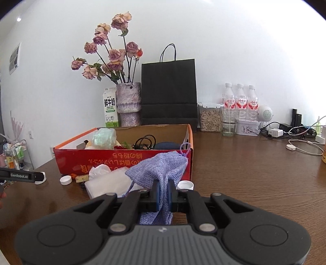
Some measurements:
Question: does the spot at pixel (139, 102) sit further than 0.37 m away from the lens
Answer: Yes.

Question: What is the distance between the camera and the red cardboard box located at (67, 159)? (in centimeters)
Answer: 30.1 cm.

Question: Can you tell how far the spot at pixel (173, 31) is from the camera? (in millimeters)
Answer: 621 mm.

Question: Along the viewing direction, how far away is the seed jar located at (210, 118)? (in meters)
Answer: 0.633 m.

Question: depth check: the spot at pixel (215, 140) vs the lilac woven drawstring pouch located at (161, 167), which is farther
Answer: The spot at pixel (215, 140).

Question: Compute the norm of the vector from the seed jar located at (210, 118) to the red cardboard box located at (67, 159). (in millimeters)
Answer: 561 mm.

